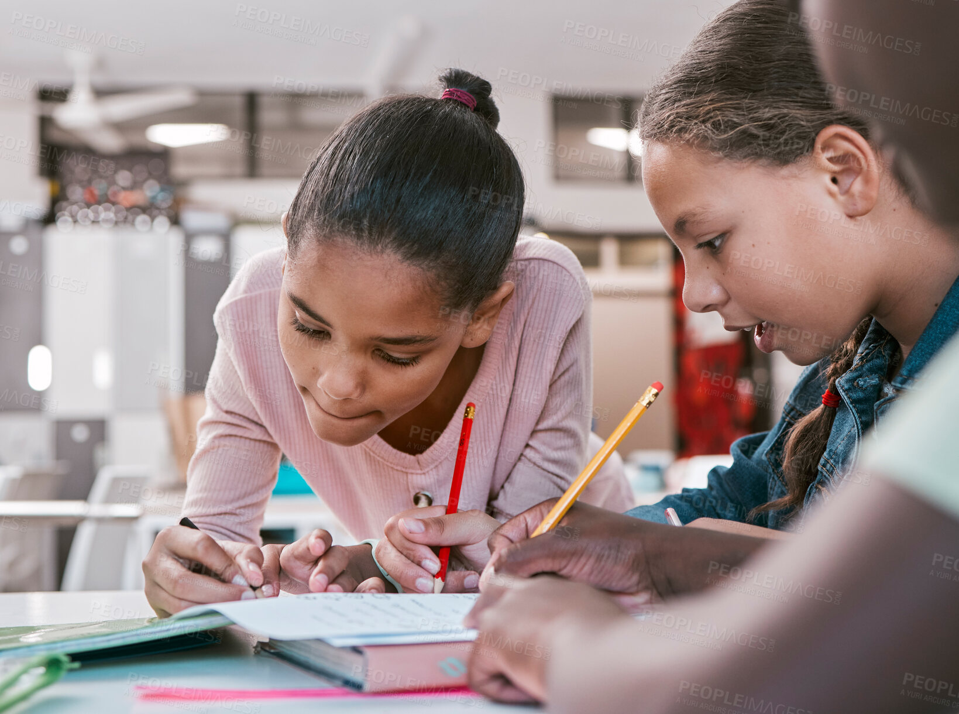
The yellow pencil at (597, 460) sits 31.5 inches from the camera.
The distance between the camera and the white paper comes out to 26.3 inches.
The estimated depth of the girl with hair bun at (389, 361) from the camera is 33.4 inches.
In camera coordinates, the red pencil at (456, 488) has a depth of 35.4 inches.
